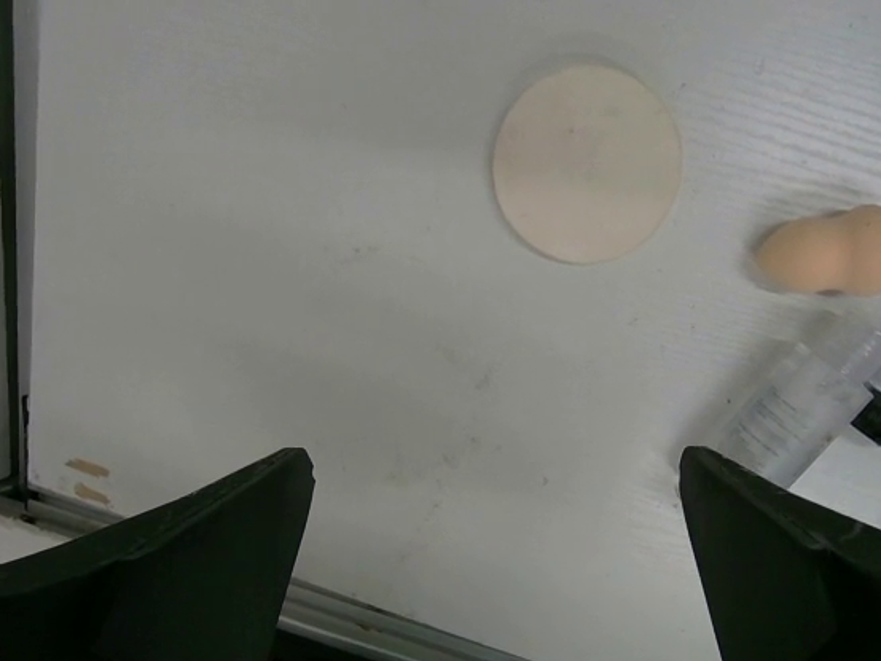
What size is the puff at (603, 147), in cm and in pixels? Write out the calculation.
Physical span ≈ 8.7 cm
Endpoints: (516, 234), (655, 96)
Span in pixels = √((655 − 516)² + (234 − 96)²) = 196 px
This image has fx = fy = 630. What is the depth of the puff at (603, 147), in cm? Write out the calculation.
Depth = focal length × physical span ÷ span in pixels = 630 × 8.7 ÷ 196 = 28.0 cm
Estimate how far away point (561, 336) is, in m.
0.321
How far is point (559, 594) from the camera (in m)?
0.360
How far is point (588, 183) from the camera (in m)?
0.291
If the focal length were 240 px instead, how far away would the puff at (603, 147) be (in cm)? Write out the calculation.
Depth = focal length × physical span ÷ span in pixels = 240 × 8.7 ÷ 196 = 10.7 cm
